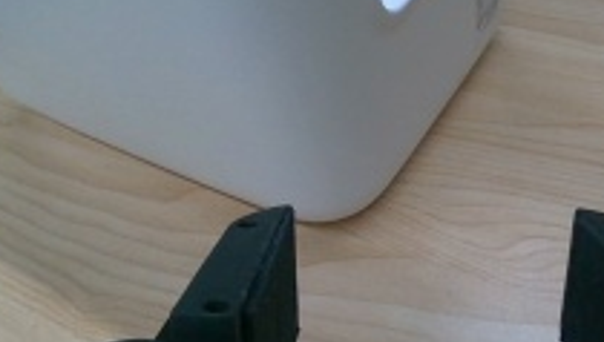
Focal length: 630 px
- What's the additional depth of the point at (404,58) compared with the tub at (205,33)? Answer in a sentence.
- How much farther the point at (404,58) is than the tub at (205,33) from the camera: 3.4cm.
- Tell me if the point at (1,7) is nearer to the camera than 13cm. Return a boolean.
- false
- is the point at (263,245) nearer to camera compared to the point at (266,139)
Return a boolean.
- true
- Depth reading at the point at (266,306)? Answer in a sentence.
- The scene depth at the point at (266,306) is 8.3cm.
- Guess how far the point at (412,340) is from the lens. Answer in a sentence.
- From the lens, the point at (412,340) is about 22.7cm away.
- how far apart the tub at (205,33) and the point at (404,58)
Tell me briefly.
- Straight-line distance, the tub at (205,33) to the point at (404,58): 7.4cm.
